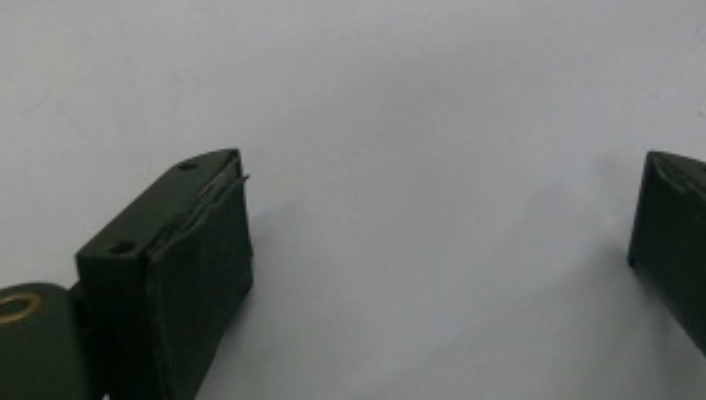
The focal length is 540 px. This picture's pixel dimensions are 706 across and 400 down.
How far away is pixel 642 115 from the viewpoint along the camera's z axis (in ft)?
0.380

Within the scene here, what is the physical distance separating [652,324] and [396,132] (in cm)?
6.3

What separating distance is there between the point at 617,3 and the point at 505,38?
33 millimetres

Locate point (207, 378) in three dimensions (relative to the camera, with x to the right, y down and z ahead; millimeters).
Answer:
(-25, 31, 97)

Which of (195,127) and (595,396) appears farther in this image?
(195,127)

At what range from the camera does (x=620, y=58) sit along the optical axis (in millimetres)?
124

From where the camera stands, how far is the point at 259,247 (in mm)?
107

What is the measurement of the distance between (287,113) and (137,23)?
48 mm

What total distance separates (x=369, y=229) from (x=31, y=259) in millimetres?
65

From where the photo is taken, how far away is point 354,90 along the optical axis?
0.405 feet

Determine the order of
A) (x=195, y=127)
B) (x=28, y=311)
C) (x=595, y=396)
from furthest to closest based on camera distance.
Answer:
(x=195, y=127) → (x=595, y=396) → (x=28, y=311)

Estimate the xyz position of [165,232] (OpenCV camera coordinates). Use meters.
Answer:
(-0.023, 0.004, 0.070)

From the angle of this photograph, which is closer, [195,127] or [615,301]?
[615,301]

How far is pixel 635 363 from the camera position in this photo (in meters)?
0.091

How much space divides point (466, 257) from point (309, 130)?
0.044m

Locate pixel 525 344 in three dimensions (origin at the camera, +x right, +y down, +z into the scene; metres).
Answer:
(0.031, 0.026, 0.095)

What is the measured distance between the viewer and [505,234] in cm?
10.5

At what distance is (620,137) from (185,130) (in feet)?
0.313

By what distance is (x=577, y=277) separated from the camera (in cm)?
10.0

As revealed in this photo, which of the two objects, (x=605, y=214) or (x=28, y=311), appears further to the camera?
(x=605, y=214)

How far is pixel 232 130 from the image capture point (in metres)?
0.120

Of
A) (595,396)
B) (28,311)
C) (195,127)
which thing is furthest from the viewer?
(195,127)

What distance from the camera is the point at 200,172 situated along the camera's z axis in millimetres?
84
